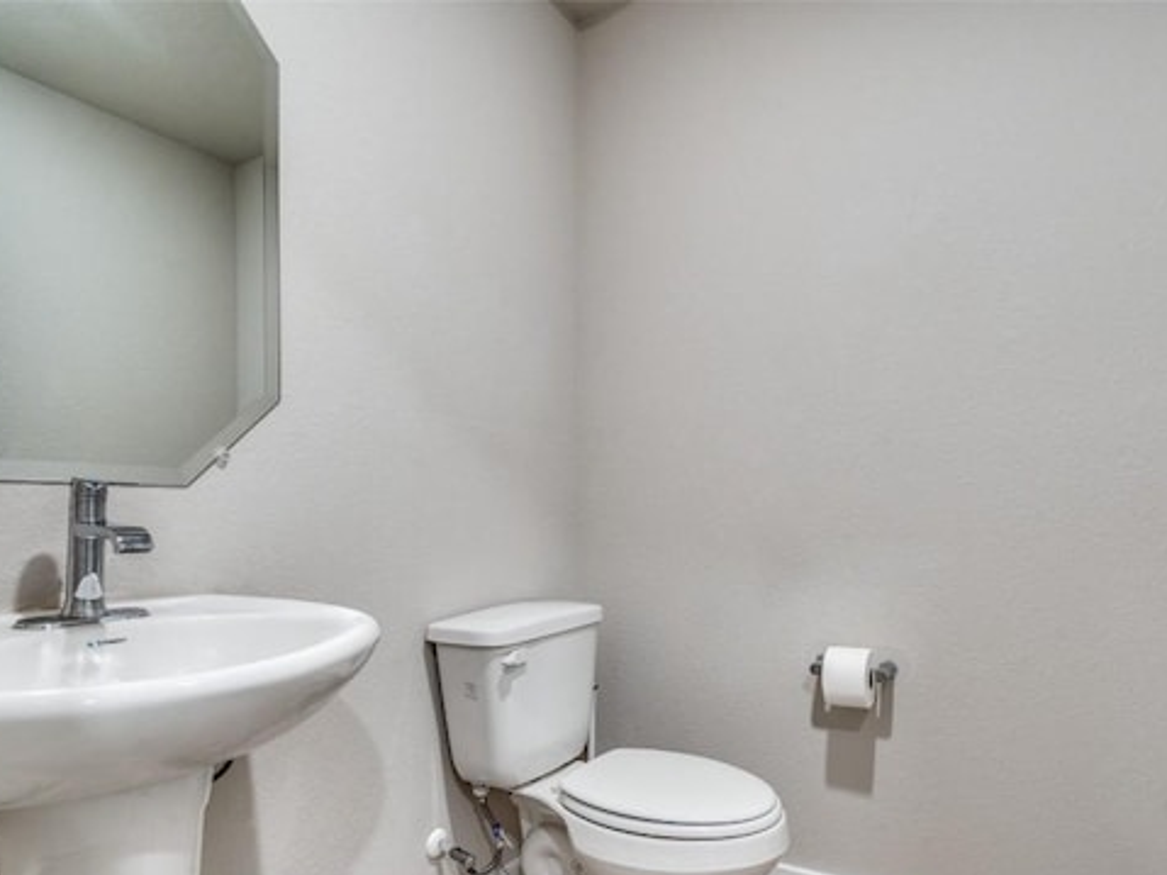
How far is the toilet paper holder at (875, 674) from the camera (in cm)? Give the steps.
Opposite edges: (809, 665), (898, 673)
Real span ≈ 20.1 cm
Span in pixels = sqrt((898 - 809)^2 + (673 - 665)^2) = 89 px
Focal length ≈ 740 px
Distance from the camera = focal length * real span / span in pixels = 740 * 20.1 / 89 = 167.1 cm
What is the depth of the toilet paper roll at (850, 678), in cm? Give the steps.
Opposite edges: (846, 646), (846, 709)
Real span ≈ 13.7 cm
Span in pixels = 709 - 646 = 63 px
Distance from the camera = focal length * real span / span in pixels = 740 * 13.7 / 63 = 160.9 cm
